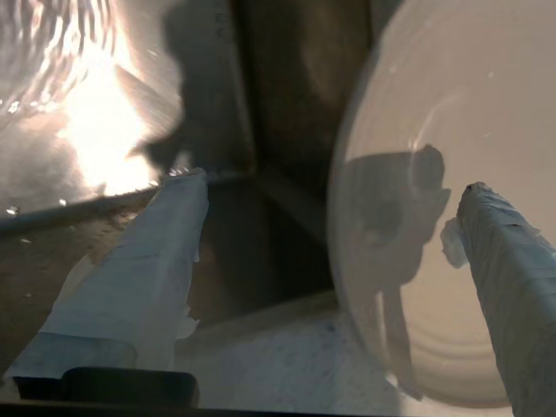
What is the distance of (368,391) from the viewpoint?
18.5cm

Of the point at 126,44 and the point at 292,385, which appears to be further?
the point at 126,44

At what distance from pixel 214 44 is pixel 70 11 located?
0.106 metres

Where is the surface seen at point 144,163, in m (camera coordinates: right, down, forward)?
(-0.106, -0.036, 0.323)

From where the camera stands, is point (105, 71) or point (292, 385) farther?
point (105, 71)

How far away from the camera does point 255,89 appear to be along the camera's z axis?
31.7 cm

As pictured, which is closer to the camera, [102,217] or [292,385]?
[292,385]

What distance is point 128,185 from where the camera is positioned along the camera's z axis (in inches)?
12.66

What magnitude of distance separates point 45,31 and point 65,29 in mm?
13

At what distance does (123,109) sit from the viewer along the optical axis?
1.035 ft

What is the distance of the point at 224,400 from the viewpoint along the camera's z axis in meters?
0.168

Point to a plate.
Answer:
(517,111)

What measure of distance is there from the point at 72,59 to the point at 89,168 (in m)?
0.081

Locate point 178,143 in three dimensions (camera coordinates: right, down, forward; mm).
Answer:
(-81, -53, 328)

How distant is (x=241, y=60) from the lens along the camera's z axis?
324mm

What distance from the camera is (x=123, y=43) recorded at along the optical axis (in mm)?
311

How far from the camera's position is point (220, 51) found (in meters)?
0.325

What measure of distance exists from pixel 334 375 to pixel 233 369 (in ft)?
0.156
